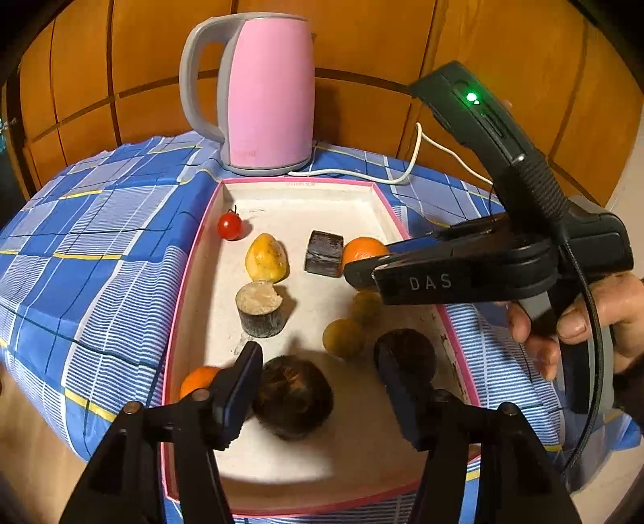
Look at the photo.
The cherry tomato is approximately 2.4 cm in width.
Relative to the camera, the yellow fruit at 266,258 sits at a depth of 18.7 cm.
Between the dark brown round fruit at 294,399 and the pink kettle, the one lying at greater depth is the pink kettle.
The camera sees the orange at a depth of 18.3 cm.
